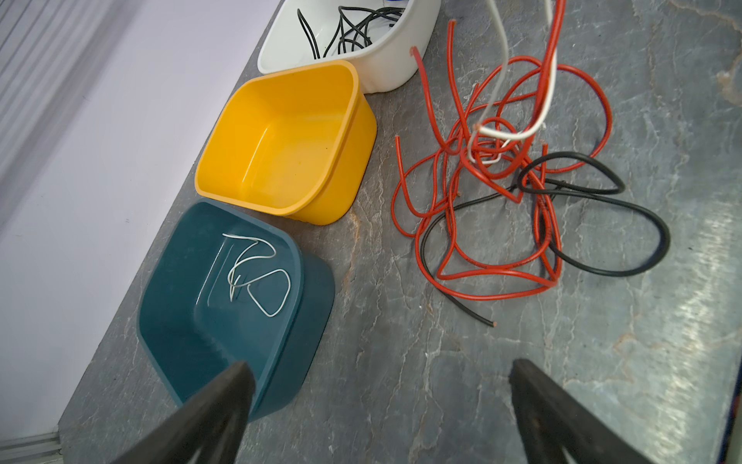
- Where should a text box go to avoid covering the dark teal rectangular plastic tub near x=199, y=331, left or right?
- Right
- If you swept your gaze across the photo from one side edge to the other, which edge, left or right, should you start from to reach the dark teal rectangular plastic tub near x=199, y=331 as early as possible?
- Left
